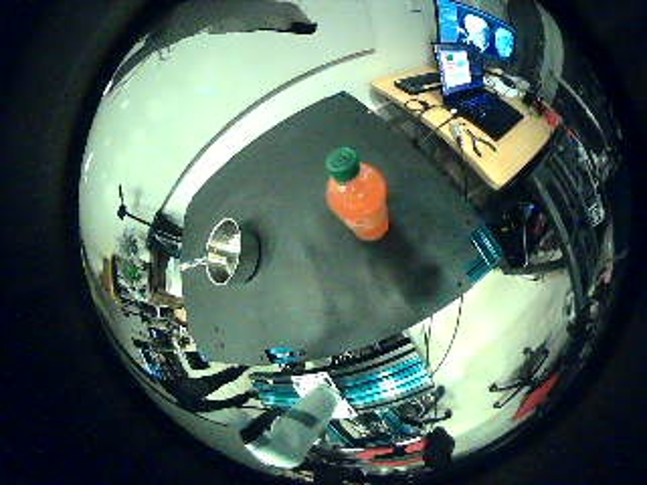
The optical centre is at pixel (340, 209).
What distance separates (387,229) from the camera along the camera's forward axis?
0.32 meters

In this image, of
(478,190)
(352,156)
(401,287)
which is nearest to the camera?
(352,156)

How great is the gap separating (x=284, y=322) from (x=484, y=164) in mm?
663

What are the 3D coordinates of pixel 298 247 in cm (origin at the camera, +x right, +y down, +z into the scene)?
(-13.5, 11.0, 36.0)

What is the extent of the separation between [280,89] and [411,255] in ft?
2.83

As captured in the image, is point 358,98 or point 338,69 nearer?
point 338,69

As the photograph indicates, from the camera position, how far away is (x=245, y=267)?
315mm

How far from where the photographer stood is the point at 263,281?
339 mm

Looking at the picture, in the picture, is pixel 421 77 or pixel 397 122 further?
pixel 397 122

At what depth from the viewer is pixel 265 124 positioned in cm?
68.8

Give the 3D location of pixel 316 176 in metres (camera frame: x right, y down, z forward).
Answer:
(-0.107, -0.079, 0.448)

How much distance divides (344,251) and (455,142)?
436 mm

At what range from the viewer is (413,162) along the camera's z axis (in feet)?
1.25

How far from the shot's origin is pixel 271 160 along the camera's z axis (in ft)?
1.83

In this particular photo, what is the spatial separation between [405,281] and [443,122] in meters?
0.48

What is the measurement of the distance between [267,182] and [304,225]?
25.0 cm

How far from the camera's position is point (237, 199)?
516mm

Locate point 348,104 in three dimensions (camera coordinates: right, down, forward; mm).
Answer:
(-16, -432, 598)

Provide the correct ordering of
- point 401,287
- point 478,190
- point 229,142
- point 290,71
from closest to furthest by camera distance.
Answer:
point 401,287, point 290,71, point 229,142, point 478,190

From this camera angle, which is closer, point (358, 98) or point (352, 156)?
point (352, 156)

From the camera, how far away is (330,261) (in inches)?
12.80

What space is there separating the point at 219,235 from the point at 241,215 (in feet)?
0.37

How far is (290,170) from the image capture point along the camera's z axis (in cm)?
49.5
